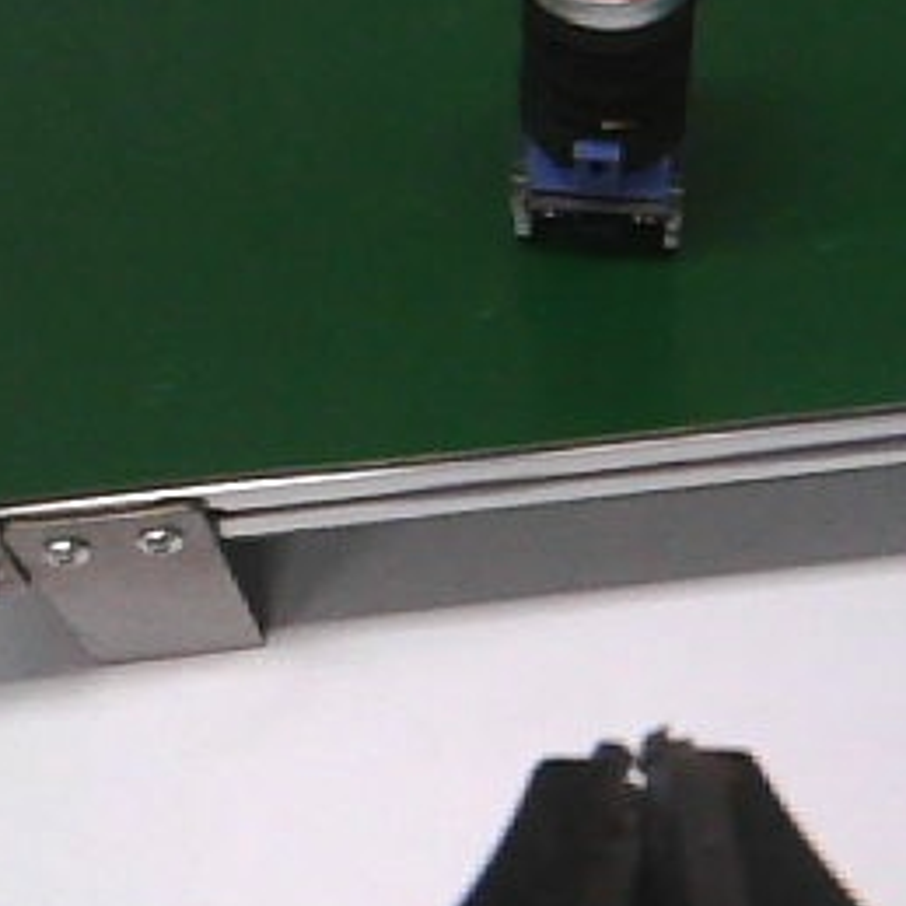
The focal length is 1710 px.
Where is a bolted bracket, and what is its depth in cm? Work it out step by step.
Position in the image: (134, 578)
Edges: (37, 590), (232, 576)
Apparent size = √((232 − 37)² + (590 − 576)²) = 196 px
Actual size ≈ 3.4 cm
Depth = focal length × actual size ÷ apparent size = 1710 × 3.4 ÷ 196 = 29.7 cm
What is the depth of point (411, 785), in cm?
34.1
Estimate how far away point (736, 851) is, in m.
0.10
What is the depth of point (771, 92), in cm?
32.9
